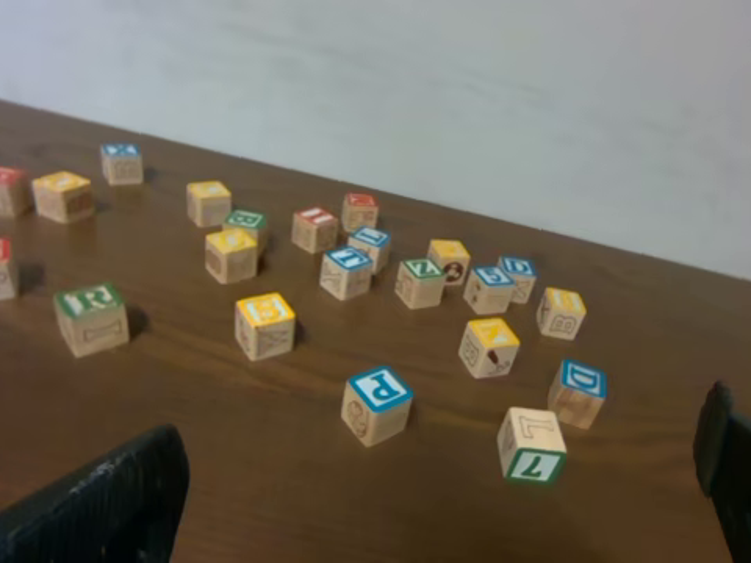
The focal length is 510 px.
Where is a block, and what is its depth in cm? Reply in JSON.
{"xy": [376, 391], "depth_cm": 29.5}
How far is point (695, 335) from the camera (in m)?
0.494
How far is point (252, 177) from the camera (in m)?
0.571
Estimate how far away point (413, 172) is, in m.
0.609
